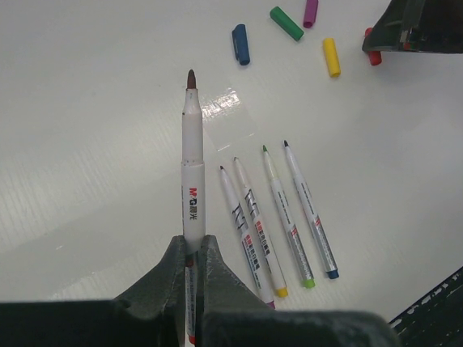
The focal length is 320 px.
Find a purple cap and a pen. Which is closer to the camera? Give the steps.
Purple cap: at (311, 9), depth ≈ 34.2 cm
Pen: at (315, 222), depth ≈ 28.7 cm
Comparison: 28.7 < 34.2
Closer: pen
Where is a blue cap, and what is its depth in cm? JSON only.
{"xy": [239, 35], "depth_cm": 31.9}
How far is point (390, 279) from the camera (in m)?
0.293
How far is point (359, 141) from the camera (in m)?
0.322
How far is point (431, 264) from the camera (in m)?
0.303
